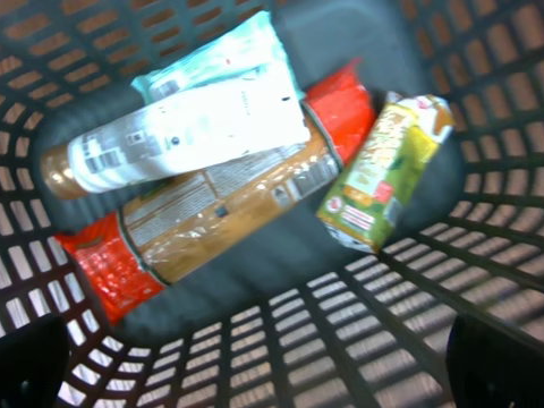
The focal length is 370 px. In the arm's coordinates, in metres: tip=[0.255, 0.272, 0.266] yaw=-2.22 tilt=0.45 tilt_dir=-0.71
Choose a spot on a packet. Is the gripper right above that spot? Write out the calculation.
Packet: at (370, 194)
Spot straight below the gripper: (242, 239)
Gap right in the image ≈ 0.099 m
Gap up in the image ≈ 0.041 m
Image right, in the arm's axes = (cos(yaw), sin(yaw)) = (cos(-2.22), sin(-2.22)) = (-0.605, -0.797)
Image up, in the arm's axes = (-sin(yaw), cos(yaw)) = (0.797, -0.605)
Move = gap right · image right + gap up · image up = 0.099 · (-0.605, -0.797) + 0.041 · (0.797, -0.605) = (-0.027, -0.104) m
Target = tip + move = (0.255, 0.272) + (-0.027, -0.104) = (0.228, 0.168) m
Length of the move = √((-0.027)² + (-0.104)²) = 0.107 m
Lined up (within 0.02 m)? 0.107 ≥ 0.02, so no
